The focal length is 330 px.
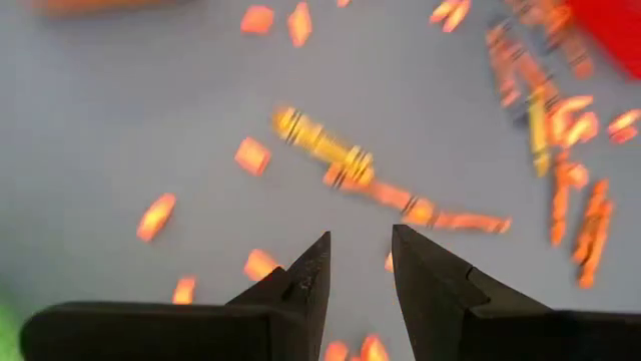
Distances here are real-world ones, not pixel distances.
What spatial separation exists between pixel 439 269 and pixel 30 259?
24.8 centimetres

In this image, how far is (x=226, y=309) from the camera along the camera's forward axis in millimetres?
35

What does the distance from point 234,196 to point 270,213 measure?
0.096 ft

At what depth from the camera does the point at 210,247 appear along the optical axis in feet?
0.740

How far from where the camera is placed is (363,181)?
263 mm

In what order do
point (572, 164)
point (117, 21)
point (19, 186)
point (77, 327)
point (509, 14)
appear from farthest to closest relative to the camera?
point (509, 14)
point (572, 164)
point (117, 21)
point (19, 186)
point (77, 327)

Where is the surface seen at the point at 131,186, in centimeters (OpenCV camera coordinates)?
(-13.5, 0.2, 22.6)

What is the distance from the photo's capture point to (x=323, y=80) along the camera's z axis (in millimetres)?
285

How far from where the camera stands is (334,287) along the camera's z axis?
234 millimetres

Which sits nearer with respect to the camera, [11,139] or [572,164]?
[11,139]

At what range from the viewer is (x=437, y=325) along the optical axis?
0.231 ft

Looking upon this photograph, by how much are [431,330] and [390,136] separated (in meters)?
0.224

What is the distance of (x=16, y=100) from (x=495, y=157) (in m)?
0.385

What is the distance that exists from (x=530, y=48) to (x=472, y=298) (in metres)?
0.394

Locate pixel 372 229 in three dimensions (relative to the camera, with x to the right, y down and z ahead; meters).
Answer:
(0.038, 0.036, 0.253)

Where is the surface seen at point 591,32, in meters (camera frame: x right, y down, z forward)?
(0.310, -0.174, 0.372)

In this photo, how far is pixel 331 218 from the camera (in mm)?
249

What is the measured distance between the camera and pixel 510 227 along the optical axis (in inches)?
11.04

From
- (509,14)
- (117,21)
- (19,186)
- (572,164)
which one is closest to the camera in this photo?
(19,186)

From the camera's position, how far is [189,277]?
0.217 meters

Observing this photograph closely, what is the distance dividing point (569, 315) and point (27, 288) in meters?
0.269

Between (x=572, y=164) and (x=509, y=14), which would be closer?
(x=572, y=164)
